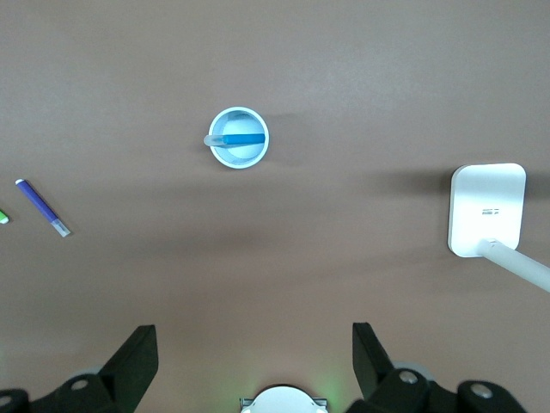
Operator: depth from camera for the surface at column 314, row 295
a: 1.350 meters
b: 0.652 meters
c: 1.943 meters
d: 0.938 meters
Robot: b
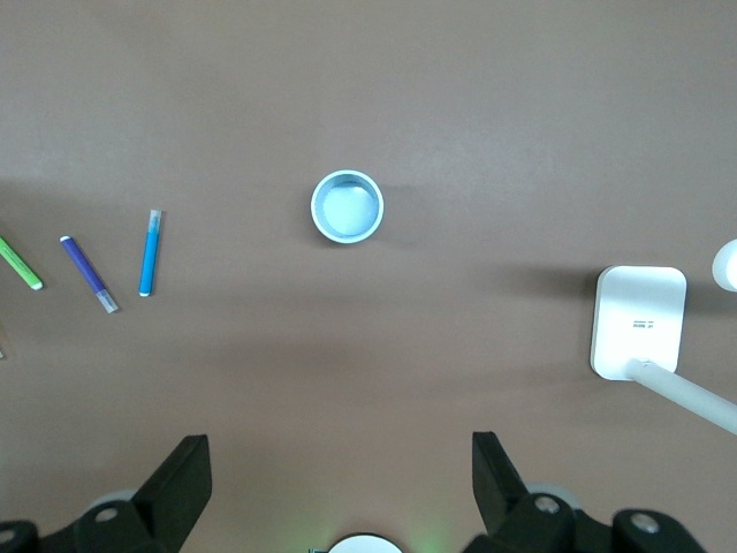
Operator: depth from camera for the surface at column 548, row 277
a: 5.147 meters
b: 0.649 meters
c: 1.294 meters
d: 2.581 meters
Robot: b
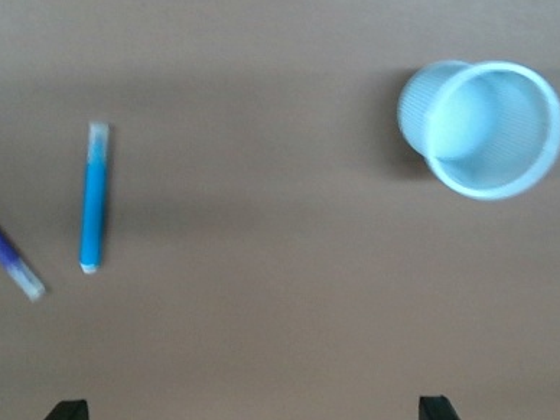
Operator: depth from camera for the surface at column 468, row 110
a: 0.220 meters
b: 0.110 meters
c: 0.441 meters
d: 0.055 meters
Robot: c
